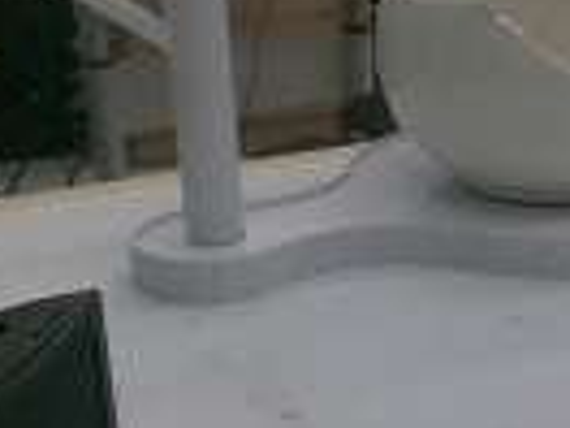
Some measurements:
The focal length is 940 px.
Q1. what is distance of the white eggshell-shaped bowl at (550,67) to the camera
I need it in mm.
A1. 307 mm

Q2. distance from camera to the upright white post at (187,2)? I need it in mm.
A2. 310 mm

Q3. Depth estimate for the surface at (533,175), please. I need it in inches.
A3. 13.1 in

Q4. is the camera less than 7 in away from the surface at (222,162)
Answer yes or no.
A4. No

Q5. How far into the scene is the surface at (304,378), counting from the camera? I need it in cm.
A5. 27.0 cm

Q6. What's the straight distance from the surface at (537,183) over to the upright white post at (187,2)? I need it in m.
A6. 0.136 m

